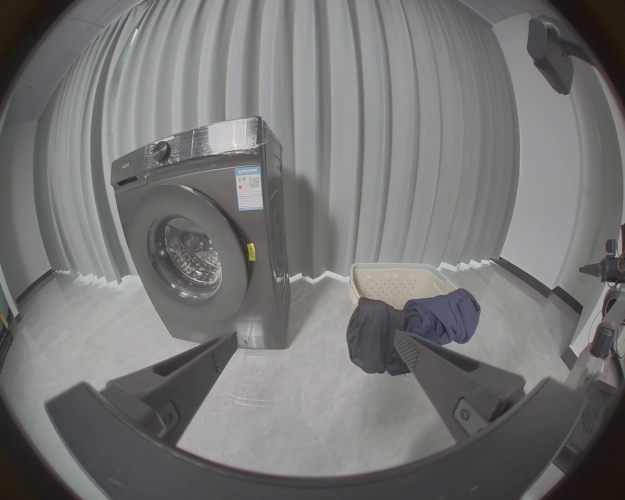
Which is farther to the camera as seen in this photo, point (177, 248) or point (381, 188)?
point (381, 188)

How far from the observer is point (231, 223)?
433 millimetres

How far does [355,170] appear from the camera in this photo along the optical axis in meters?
0.901

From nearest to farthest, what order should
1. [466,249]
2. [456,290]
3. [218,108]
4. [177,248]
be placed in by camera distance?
[456,290]
[177,248]
[218,108]
[466,249]

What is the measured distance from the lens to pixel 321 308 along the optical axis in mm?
936

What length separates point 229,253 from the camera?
0.430 m

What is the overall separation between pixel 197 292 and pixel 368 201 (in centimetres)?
103.0

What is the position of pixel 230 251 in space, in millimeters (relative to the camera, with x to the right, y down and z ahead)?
(-217, 6, 427)

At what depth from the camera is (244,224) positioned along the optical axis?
0.442 metres

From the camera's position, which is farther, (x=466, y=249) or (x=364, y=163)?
(x=466, y=249)

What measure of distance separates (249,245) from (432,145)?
4.130ft

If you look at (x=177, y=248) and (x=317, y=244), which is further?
(x=317, y=244)

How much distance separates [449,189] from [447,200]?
85 mm

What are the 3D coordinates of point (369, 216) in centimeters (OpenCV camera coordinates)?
(37.5, -21.5, 105.8)

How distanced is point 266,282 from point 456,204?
1504mm

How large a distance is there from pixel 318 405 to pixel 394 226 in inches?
43.32

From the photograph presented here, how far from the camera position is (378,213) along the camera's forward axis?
1.021 metres

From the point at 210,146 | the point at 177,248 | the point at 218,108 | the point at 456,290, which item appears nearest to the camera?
the point at 210,146

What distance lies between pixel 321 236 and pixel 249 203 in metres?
0.695

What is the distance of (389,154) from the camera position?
0.914 meters

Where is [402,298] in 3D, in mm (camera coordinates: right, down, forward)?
(425, 233, 721)

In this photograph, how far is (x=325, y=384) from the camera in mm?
532

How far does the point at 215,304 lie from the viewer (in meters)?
0.518
